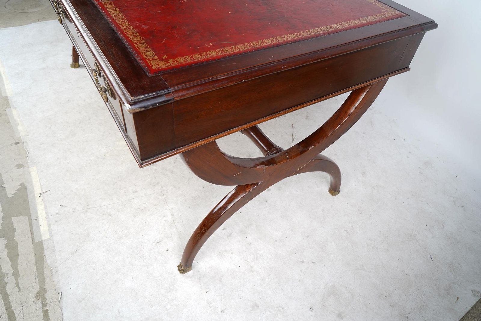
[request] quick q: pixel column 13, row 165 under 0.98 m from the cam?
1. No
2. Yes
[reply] 1.
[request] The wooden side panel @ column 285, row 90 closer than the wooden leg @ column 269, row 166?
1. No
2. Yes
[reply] 2.
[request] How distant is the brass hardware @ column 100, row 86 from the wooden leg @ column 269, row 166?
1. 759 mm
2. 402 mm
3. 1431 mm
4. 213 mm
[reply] 2.
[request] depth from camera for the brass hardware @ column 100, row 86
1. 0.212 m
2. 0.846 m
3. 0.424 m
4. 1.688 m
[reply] 2.
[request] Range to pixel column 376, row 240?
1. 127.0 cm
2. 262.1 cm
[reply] 1.
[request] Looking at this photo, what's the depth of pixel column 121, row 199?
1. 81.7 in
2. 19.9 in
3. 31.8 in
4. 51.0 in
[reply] 4.
